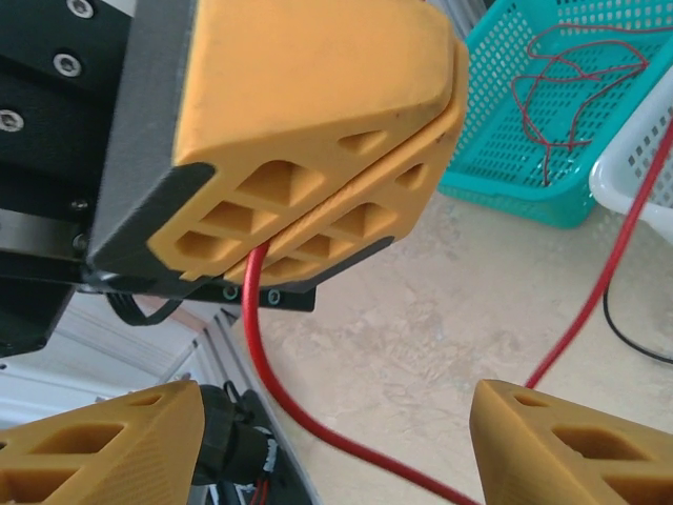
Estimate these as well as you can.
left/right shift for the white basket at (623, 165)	right by 0.225 m
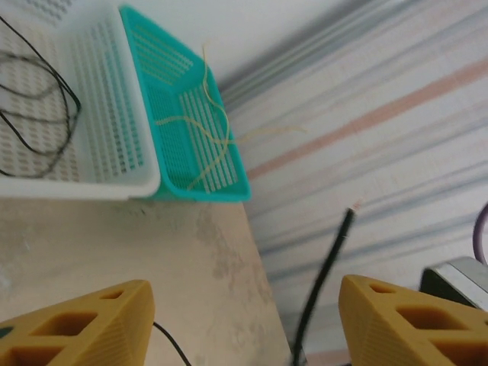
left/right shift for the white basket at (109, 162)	left by 0.187 m
